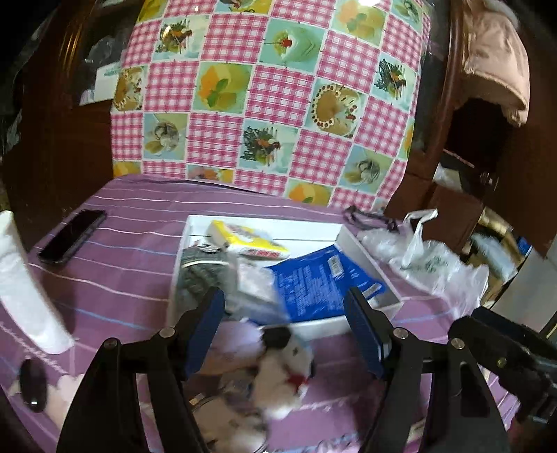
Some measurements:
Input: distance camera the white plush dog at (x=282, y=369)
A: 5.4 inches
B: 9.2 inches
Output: A
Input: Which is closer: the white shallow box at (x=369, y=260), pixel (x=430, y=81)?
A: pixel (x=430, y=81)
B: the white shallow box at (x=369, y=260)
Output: B
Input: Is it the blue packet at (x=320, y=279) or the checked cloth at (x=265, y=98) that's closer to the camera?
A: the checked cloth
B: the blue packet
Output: B
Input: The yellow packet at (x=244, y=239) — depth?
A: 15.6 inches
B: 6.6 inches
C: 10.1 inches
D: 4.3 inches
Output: C
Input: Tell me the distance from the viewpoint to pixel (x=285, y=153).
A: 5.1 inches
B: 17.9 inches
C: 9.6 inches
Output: B
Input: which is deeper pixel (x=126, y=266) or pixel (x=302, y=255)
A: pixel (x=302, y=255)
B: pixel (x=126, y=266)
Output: A
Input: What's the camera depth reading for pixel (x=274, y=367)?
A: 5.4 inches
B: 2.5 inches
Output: A
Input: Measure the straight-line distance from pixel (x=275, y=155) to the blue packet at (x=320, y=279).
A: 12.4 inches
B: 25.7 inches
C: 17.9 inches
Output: A
